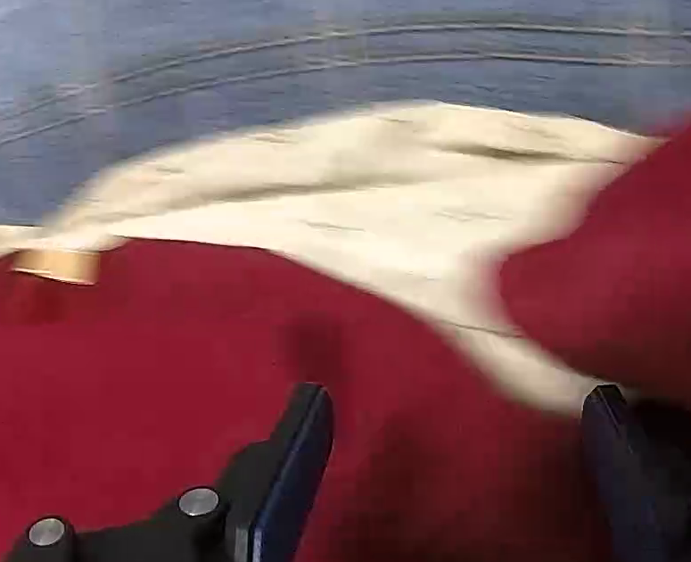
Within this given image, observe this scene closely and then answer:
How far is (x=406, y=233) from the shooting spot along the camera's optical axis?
21.9cm

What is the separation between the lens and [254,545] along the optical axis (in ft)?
0.242

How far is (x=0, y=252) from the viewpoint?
302mm

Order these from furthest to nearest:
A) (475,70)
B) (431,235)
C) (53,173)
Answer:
(53,173) > (475,70) > (431,235)

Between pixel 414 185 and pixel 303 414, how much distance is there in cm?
15.7

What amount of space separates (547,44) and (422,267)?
0.126 meters

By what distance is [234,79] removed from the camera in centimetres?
26.8

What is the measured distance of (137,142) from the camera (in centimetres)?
29.4

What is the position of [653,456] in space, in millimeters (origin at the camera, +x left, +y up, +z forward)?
(-48, -29, 74)

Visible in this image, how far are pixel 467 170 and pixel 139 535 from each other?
204 mm

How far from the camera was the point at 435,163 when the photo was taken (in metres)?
0.247

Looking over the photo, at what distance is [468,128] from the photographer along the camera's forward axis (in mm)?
252

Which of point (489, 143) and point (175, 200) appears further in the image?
point (175, 200)

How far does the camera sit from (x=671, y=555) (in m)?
0.060

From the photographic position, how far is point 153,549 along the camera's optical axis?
2.79 inches

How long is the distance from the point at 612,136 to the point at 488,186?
0.065m

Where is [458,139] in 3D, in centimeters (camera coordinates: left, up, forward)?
(-5.4, 6.8, 25.5)

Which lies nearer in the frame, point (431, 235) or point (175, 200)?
point (431, 235)

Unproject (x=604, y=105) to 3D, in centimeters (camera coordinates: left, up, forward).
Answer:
(-12.5, 8.6, 23.7)

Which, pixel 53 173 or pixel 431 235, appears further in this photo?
pixel 53 173

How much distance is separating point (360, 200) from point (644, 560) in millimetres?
199

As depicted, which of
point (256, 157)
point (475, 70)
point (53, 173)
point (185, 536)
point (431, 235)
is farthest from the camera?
point (53, 173)

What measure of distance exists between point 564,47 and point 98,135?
26.2 cm
